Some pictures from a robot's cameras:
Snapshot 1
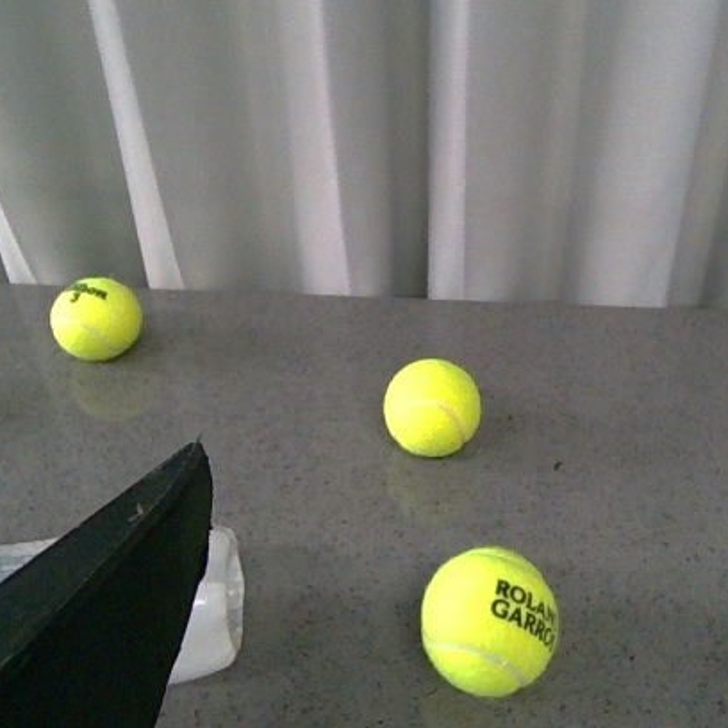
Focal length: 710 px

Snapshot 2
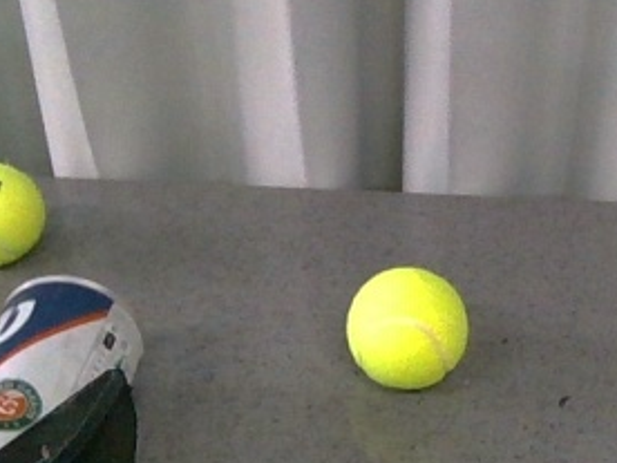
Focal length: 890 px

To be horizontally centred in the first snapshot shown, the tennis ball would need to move left.
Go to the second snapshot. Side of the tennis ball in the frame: right.
